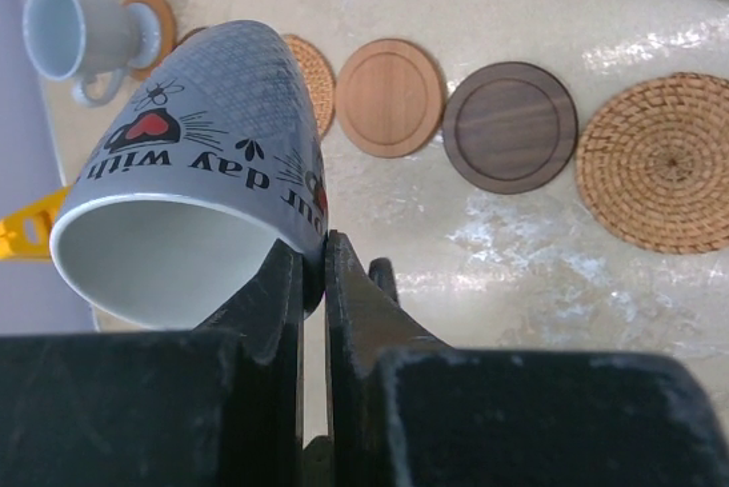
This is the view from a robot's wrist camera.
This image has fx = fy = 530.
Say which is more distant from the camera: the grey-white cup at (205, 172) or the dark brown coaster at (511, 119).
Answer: the dark brown coaster
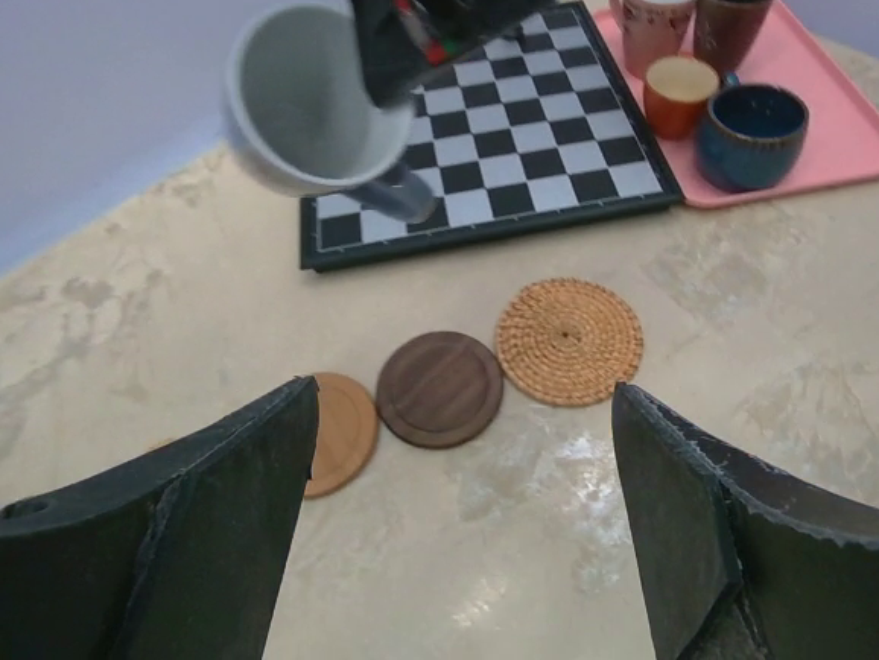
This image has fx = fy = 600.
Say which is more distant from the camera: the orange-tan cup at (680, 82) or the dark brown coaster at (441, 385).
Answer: the orange-tan cup
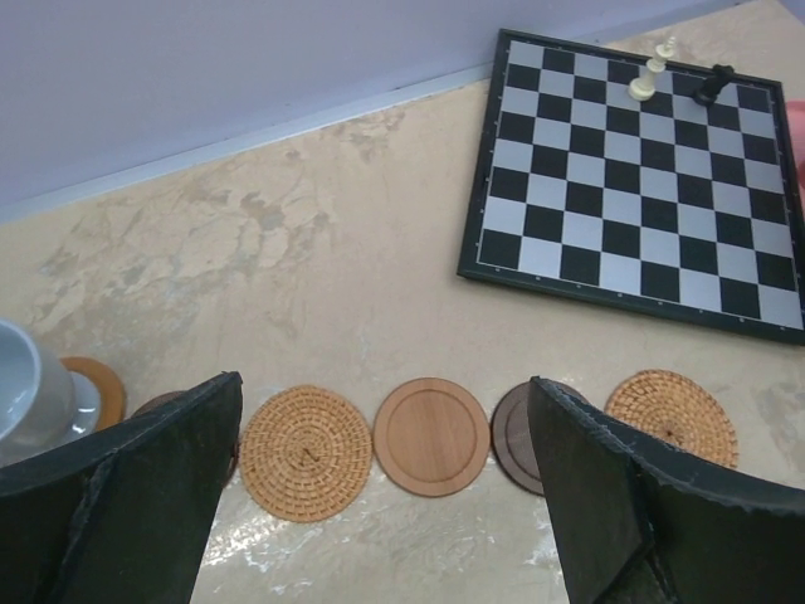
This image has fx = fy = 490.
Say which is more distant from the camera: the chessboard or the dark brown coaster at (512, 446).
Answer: the chessboard
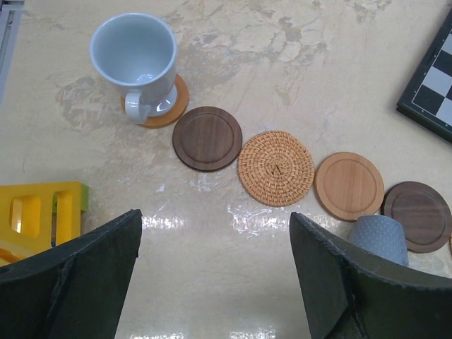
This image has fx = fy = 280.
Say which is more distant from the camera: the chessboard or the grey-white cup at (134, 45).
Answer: the chessboard
